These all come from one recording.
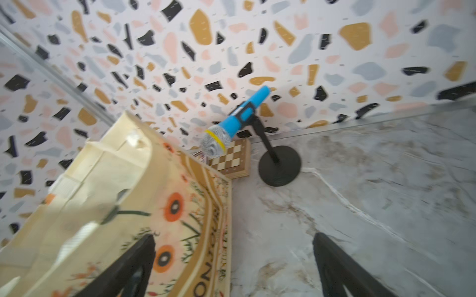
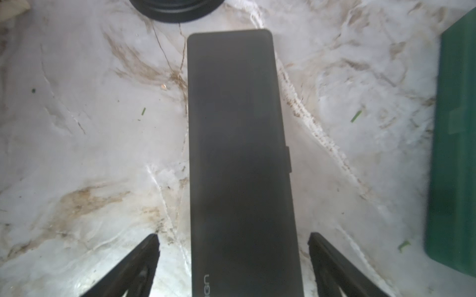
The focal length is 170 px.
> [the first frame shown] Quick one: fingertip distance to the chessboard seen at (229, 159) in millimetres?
418 millimeters in a straight line.
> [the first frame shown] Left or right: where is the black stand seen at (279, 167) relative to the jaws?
Right, no doubt.
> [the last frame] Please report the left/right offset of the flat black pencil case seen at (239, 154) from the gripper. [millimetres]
3 millimeters right.
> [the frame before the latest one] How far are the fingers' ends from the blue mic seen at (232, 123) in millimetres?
226 millimeters.
